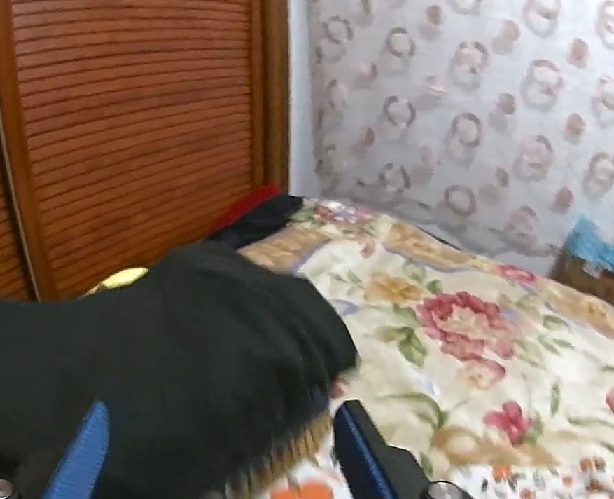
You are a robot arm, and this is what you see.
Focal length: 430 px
Measured from the camera, pixel 492,101 is 5.4 feet away.
The depth of the black garment located at 126,361 is 0.6 feet.
In the real scene, the floral quilt located at 475,361 and the black garment located at 126,361 are separated by 2.6 feet, point to point.
Of pixel 364,226 and pixel 202,3, the one in front from the camera's view is pixel 202,3.
Pixel 293,140 is farther from the camera than pixel 370,82 by 1.1 feet.
Ranking pixel 426,12 and the floral quilt located at 475,361 by depth, the farther comes out as pixel 426,12.
The camera sees pixel 242,402 at a depth of 0.6 feet.
